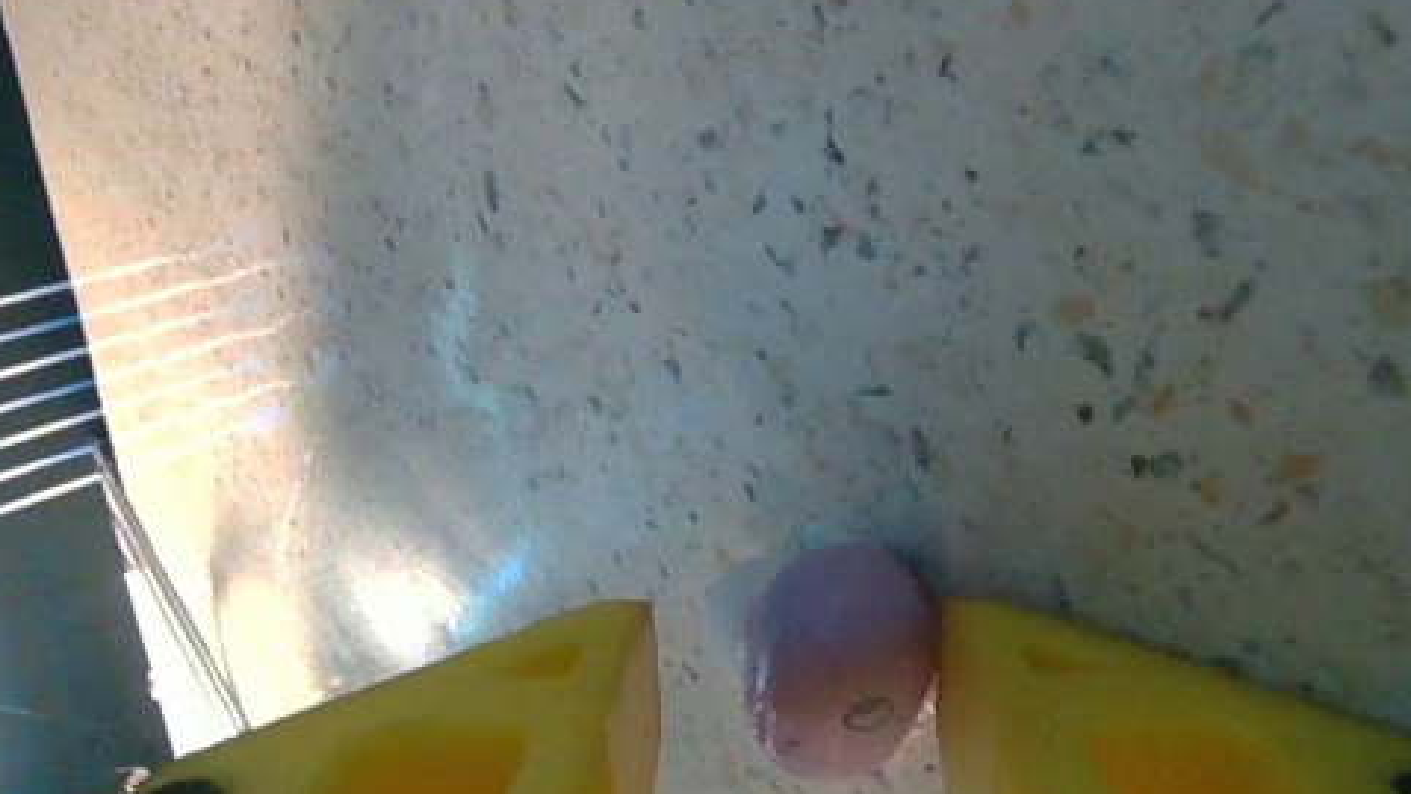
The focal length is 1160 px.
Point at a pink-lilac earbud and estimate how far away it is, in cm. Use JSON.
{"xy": [842, 656], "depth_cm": 9.0}
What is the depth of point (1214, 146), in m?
0.07
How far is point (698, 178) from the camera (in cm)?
10.8
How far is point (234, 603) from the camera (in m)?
0.38
